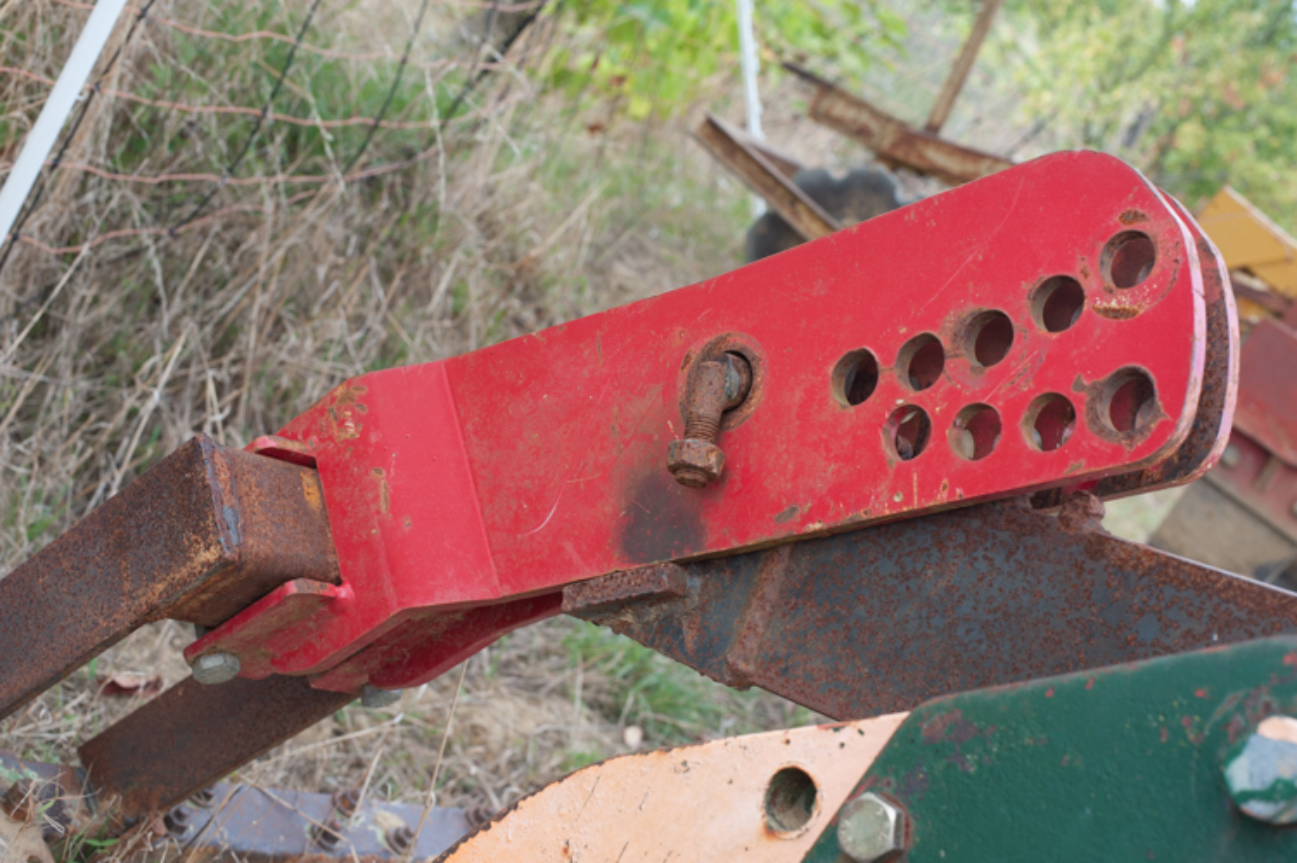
Distance of the rusty metal frame in background at (894, 135) relative to the rusted metal bar at (199, 739) in cm? Use a full sentence. The Euclidean distance from the rusted metal bar at (199, 739) to the rusty metal frame in background at (894, 135) measures 177.9cm.
Looking at this photo, would you say the rusty metal frame in background at (894, 135) is nearer to the camera than the rusted metal bar at (199, 739)? (yes/no) no
Relative to the camera, is the rusty bolt at (708, 419) nearer than point (132, 170)? (yes/no) yes
Are the camera and point (618, 654) separated by more than 70cm? (yes/no) yes
